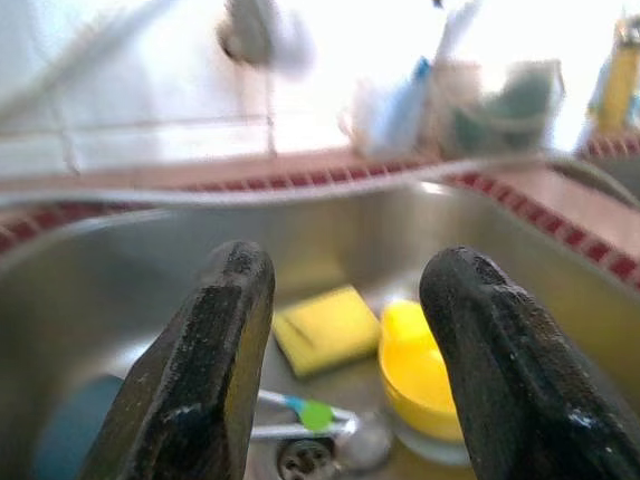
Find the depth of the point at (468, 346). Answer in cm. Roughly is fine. 8
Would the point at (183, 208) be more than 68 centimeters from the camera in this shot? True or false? False.
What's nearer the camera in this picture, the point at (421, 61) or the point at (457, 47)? point at (421, 61)
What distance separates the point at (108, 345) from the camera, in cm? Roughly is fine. 36
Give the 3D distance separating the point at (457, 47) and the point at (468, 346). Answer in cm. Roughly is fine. 46
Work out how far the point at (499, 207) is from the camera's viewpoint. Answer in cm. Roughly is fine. 38
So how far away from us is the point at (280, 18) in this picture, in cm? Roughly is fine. 40
